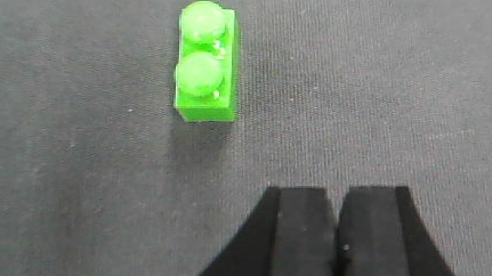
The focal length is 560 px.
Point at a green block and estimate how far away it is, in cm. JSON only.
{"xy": [207, 71], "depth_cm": 31.0}
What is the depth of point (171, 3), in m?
0.378
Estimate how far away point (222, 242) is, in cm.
33.2
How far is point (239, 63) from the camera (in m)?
0.369
